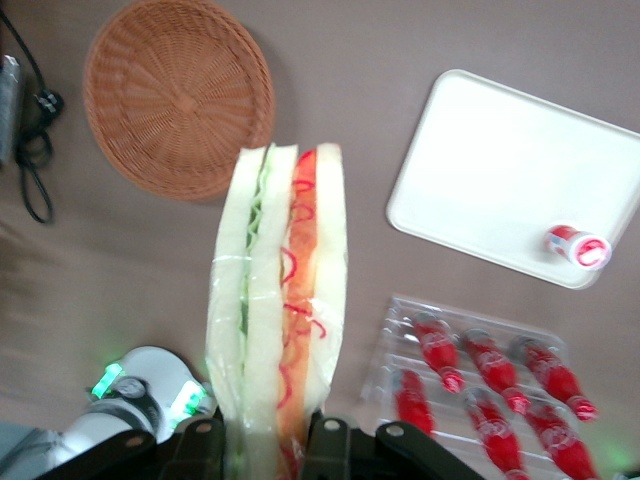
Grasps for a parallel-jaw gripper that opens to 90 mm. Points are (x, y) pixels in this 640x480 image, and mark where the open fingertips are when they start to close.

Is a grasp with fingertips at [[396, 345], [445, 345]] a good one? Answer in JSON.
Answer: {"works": false, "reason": "slips"}

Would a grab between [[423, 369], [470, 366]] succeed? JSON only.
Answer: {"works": true}

